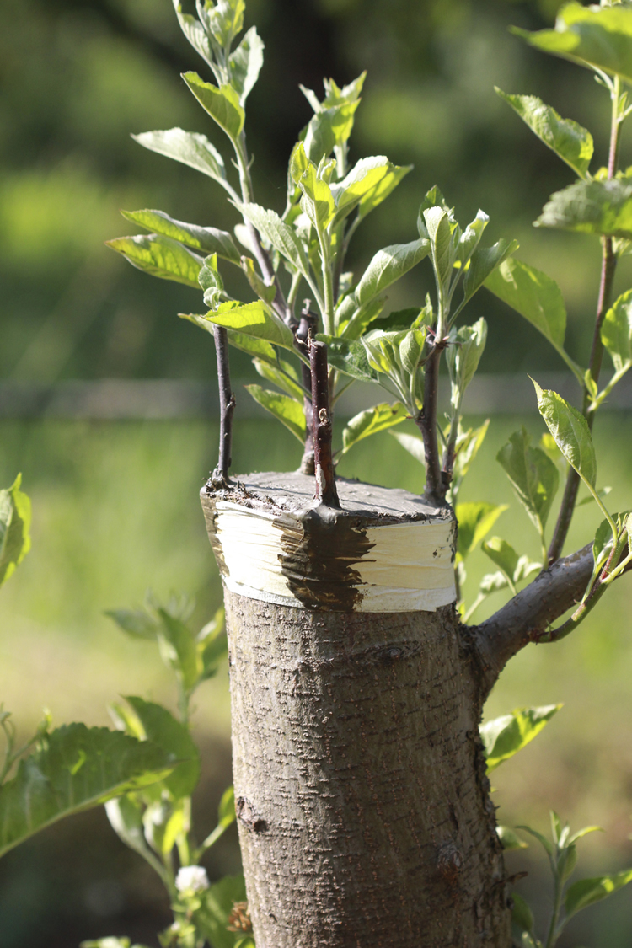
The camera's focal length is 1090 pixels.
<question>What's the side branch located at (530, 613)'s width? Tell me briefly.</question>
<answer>0.020 metres wide.</answer>
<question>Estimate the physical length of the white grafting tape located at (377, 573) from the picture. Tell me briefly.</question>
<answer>Around 0.096 metres, longest side.</answer>
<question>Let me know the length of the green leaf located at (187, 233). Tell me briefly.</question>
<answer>Roughly 0.055 metres.</answer>
